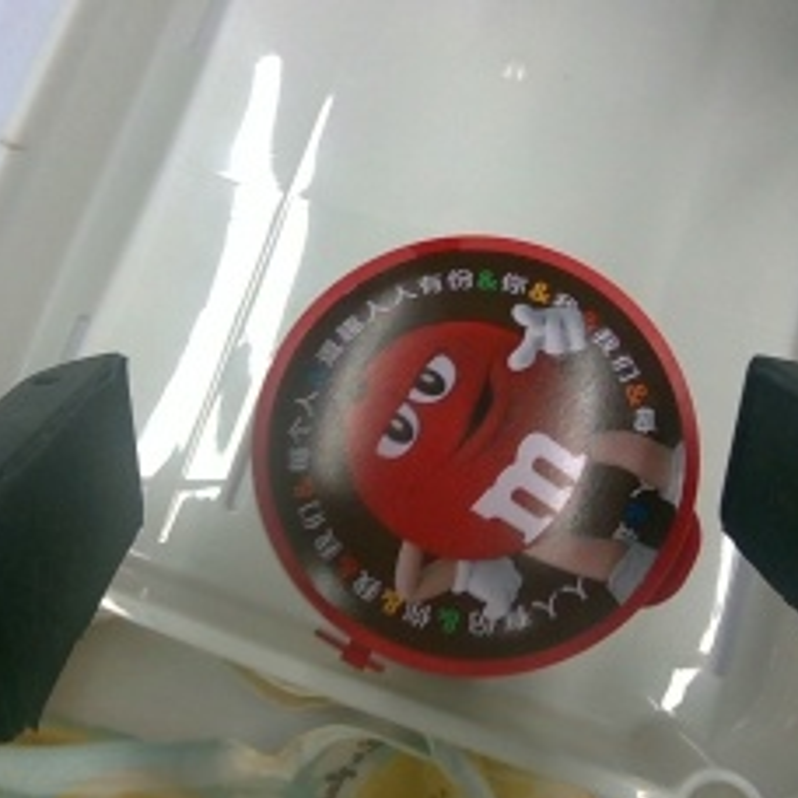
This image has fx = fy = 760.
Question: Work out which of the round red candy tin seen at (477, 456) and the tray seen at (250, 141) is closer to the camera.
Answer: the round red candy tin

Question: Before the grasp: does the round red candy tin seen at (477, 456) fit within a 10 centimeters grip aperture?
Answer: yes

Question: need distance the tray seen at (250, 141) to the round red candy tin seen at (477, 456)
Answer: about 13.9 centimeters

